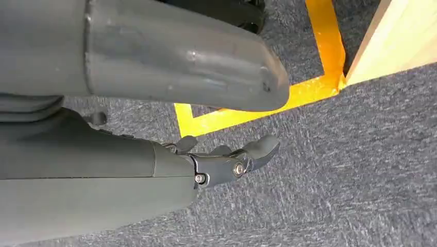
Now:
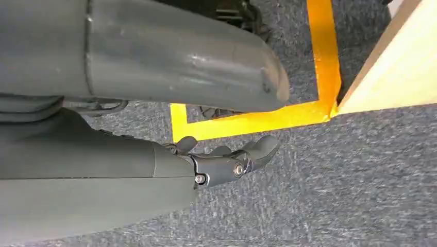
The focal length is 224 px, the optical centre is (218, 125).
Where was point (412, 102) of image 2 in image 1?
[422, 61]
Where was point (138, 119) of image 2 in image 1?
[143, 120]
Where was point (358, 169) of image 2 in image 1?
[375, 138]
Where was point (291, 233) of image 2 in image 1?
[314, 213]
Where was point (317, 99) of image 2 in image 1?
[322, 73]
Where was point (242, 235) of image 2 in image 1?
[263, 223]
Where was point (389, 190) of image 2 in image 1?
[411, 155]
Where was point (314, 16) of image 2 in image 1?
out of view
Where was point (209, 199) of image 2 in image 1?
[225, 191]
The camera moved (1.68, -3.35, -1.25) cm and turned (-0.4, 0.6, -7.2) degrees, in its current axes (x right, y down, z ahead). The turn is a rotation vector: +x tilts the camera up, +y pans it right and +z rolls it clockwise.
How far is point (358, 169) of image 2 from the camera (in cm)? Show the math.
In image 1: (375, 138)
Lens distortion: small
Corrected for the turn = (375, 138) rotated by (0.4, -0.6, 7.2) degrees = (369, 156)
Disparity in y = 156 − 169 = -13 px
Pixels from centre = 156 − 125 = 31 px
Depth = (focal length × move down − pixels from centre × move ahead) ÷ disparity = (224 × (-3.35) − 31 × (-1.25)) ÷ (-13) = (-750.4 − (-38.75)) ÷ (-13) = -711.65 ÷ (-13) = 54.7 cm
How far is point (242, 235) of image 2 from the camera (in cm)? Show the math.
In image 1: (263, 223)
Lens distortion: small
Corrected for the turn = (263, 223) rotated by (0.4, -0.6, 7.2) degrees = (248, 226)
Disparity in y = 226 − 235 = -9 px, too small to triangulate
Depth ≈ 63.3 cm
